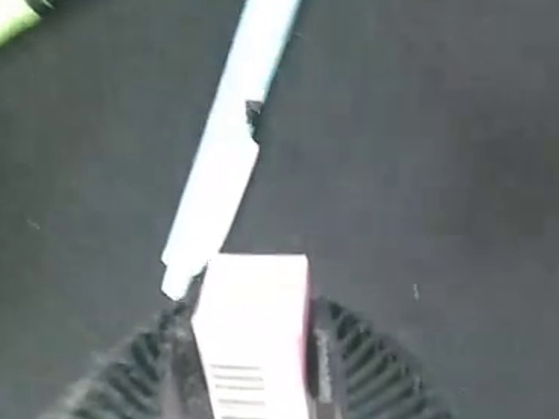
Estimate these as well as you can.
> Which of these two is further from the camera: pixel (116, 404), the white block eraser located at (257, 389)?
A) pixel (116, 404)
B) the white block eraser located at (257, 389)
B
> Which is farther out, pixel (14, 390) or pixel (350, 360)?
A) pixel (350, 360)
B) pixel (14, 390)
B
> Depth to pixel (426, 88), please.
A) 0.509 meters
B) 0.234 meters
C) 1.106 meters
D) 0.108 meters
B
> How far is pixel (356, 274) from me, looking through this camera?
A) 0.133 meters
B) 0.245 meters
B
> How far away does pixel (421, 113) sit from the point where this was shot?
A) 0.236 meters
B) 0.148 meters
A
